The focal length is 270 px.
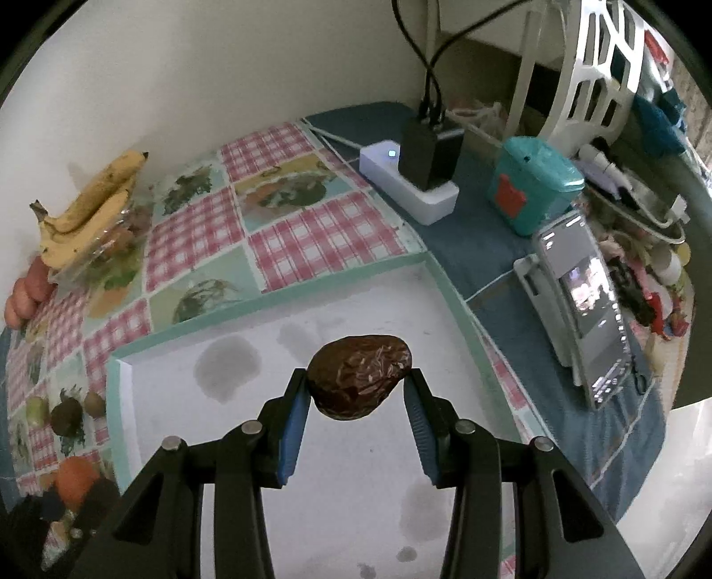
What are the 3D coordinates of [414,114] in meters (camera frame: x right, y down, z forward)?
(0.104, -0.330, 0.379)

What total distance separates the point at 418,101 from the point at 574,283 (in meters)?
0.478

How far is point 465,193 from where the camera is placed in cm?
27.9

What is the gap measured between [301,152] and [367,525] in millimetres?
406

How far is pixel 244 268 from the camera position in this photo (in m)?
0.230

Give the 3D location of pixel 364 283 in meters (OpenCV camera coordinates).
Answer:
(0.007, -0.018, 0.212)

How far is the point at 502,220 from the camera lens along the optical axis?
0.258m

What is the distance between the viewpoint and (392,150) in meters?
0.269

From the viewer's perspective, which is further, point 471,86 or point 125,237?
point 471,86

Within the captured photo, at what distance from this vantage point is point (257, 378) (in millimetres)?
191

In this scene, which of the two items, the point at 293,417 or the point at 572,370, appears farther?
the point at 572,370

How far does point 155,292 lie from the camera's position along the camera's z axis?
22.3 centimetres

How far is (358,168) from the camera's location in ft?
0.978

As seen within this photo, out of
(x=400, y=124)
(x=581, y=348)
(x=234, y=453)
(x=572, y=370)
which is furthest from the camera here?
(x=400, y=124)

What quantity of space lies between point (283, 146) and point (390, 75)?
0.259m

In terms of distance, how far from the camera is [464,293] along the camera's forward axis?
0.219 m

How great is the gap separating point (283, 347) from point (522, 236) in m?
0.260

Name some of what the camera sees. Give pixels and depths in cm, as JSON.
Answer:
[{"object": "tray", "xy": [276, 303], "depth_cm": 19.8}, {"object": "power strip", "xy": [410, 187], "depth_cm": 24.1}]
